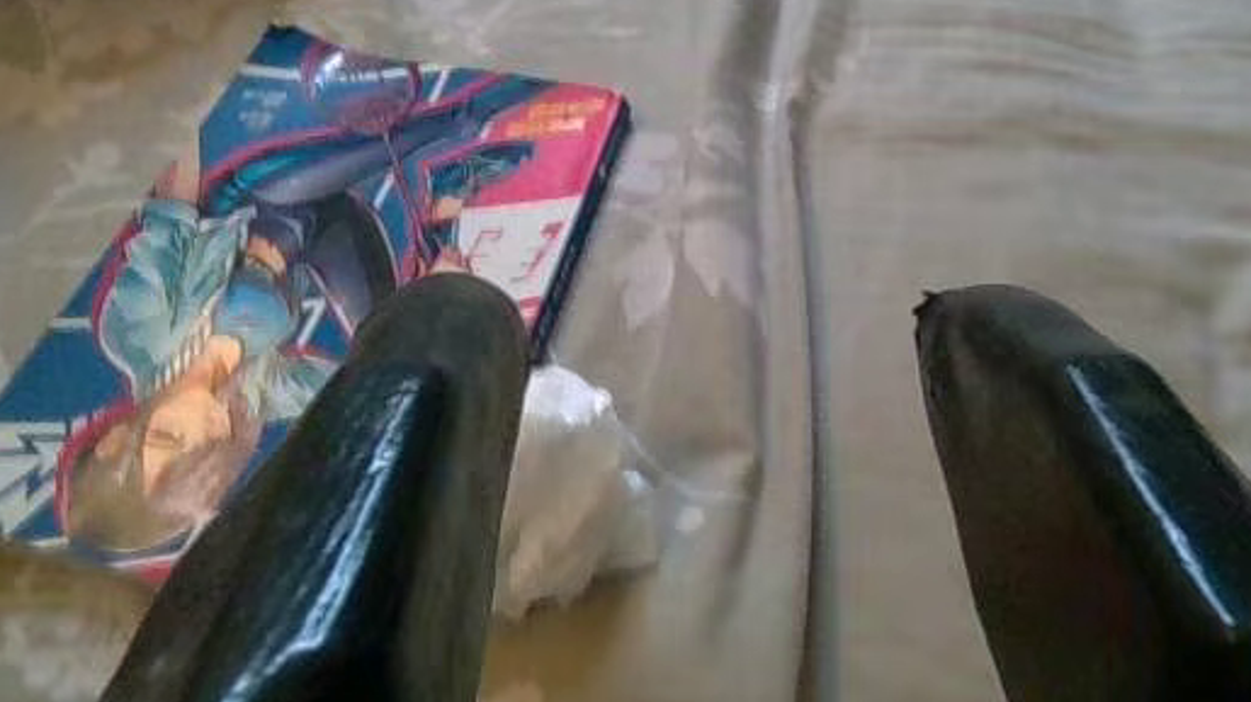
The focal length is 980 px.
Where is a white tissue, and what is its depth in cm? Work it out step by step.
Pixel: (576, 508)
Edge pixels: (573, 599), (593, 387)
Span in the image = √((593 − 573)² + (599 − 387)²) = 213 px
Real span ≈ 5.7 cm
Distance from the camera = focal length × real span ÷ span in the image = 980 × 5.7 ÷ 213 = 26.2 cm
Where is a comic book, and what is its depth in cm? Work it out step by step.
Pixel: (343, 173)
Edge pixels: (119, 564), (493, 73)
Span in the image = √((493 − 119)² + (564 − 73)²) = 617 px
Real span ≈ 20.3 cm
Distance from the camera = focal length × real span ÷ span in the image = 980 × 20.3 ÷ 617 = 32.2 cm
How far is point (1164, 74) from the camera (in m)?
0.385
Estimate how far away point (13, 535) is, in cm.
26.5
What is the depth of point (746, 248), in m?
0.332
